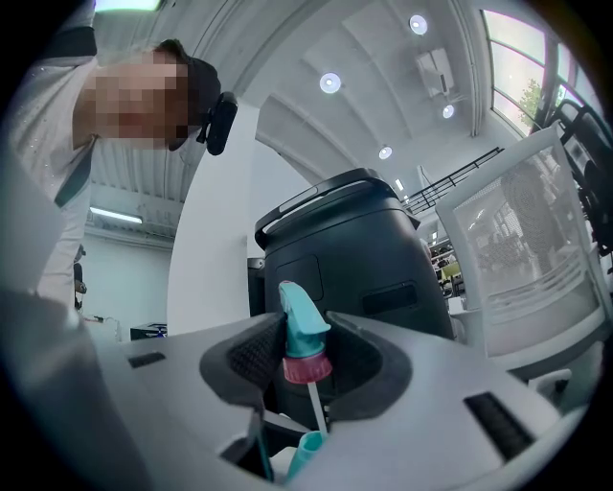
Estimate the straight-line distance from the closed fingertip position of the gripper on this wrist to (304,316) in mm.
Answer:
13

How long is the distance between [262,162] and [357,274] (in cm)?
253.9

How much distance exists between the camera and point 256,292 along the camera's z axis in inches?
29.24

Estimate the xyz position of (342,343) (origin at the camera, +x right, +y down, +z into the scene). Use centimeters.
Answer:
(2.3, 6.2, 7.8)

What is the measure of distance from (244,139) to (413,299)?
1.052 meters

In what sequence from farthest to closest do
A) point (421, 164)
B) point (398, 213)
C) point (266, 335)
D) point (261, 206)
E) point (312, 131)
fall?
point (421, 164), point (312, 131), point (261, 206), point (398, 213), point (266, 335)

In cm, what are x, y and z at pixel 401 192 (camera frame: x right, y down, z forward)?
(403.5, -215.9, 524.7)

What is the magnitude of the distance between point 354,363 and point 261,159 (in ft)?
9.031

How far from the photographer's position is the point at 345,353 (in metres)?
0.075

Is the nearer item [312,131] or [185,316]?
[185,316]

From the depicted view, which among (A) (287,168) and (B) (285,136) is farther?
(B) (285,136)

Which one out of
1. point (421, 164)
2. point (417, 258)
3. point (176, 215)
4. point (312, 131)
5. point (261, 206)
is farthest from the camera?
point (421, 164)

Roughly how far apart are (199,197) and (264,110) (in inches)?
173.53

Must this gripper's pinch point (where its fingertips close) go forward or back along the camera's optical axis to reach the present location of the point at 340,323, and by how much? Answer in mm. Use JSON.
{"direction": "back", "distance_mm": 25}

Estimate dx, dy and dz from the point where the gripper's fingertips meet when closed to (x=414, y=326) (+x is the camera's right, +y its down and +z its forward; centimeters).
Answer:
(22.8, 11.6, 12.3)

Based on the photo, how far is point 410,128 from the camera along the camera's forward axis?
355.7cm

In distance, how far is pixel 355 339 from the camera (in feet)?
0.223

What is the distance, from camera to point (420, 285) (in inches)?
10.08

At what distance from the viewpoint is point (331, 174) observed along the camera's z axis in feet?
18.548

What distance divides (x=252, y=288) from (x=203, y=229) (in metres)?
0.442

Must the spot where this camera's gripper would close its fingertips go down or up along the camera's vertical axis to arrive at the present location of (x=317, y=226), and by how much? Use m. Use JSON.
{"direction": "up", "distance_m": 0.101}

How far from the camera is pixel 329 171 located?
5500 millimetres

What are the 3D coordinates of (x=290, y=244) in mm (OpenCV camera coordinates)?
(-46, 1, 444)

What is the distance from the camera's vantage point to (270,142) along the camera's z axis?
4.000m

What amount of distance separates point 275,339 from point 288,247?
1.198ft

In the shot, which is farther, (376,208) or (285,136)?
(285,136)

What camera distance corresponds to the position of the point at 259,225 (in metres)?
0.463
